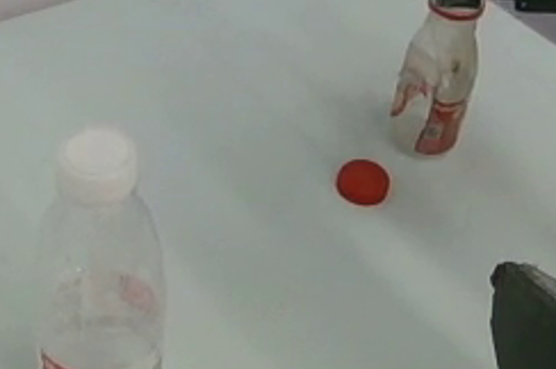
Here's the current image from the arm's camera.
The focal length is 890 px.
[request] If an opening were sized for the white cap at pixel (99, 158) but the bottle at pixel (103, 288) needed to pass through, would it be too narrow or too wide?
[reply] too narrow
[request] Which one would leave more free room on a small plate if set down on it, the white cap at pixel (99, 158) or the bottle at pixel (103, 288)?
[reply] the white cap
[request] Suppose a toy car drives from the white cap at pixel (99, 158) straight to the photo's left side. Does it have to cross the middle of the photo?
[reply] no
